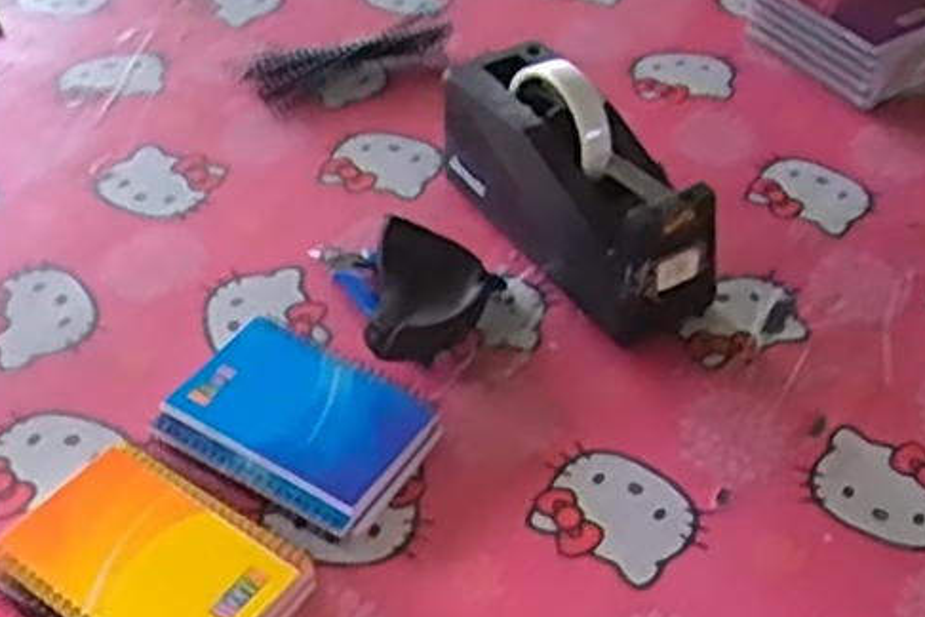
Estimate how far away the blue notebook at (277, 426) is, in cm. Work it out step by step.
Opposite edges: (200, 368), (404, 482)
True size ≈ 12.8 cm
Size in the image = √((404 − 200)² + (482 − 368)²) = 234 px
Focal length ≈ 1180 px
Depth = focal length × true size / size in the image = 1180 × 12.8 / 234 = 64.5 cm
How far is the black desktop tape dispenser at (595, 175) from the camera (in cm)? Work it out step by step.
Opposite edges: (456, 65), (708, 307)
True size ≈ 21.9 cm
Size in the image = √((708 − 456)² + (307 − 65)²) = 349 px
Depth = focal length × true size / size in the image = 1180 × 21.9 / 349 = 74.0 cm
